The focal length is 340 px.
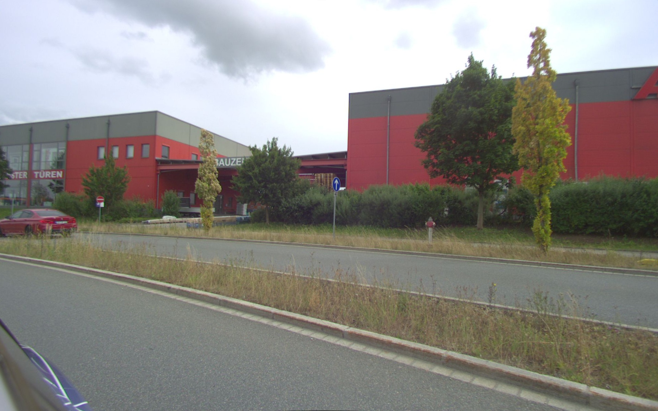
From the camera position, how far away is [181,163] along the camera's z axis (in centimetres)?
3873

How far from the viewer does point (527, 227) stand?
18.1 meters

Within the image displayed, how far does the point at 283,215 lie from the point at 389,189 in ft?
25.6

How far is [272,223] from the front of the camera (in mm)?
26688

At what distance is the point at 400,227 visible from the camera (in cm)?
2086

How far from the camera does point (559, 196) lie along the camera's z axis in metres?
15.7

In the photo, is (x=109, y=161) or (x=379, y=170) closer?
(x=379, y=170)

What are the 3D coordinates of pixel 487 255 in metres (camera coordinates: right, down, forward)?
(4.61, 1.40, 9.66)

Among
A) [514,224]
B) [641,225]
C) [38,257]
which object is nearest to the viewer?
[38,257]

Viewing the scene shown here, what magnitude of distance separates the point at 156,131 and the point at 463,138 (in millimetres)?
33015

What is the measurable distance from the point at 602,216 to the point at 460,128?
22.9 ft

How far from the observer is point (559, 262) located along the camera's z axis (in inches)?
334

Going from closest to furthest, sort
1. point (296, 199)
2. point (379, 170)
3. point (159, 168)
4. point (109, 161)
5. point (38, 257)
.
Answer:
point (38, 257) < point (296, 199) < point (379, 170) < point (109, 161) < point (159, 168)

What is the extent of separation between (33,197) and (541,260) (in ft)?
184

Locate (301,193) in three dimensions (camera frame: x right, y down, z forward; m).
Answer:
(-1.76, -0.84, 26.58)

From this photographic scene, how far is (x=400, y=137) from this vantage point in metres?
29.3

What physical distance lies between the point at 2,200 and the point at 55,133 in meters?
12.4

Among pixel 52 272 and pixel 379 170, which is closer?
pixel 52 272

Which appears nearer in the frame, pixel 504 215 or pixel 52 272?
pixel 52 272

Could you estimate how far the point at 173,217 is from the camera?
34.8 meters

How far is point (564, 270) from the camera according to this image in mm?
7901

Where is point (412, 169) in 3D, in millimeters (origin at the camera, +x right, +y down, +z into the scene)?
(7433, -2837, 28847)

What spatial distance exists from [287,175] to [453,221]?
1179cm
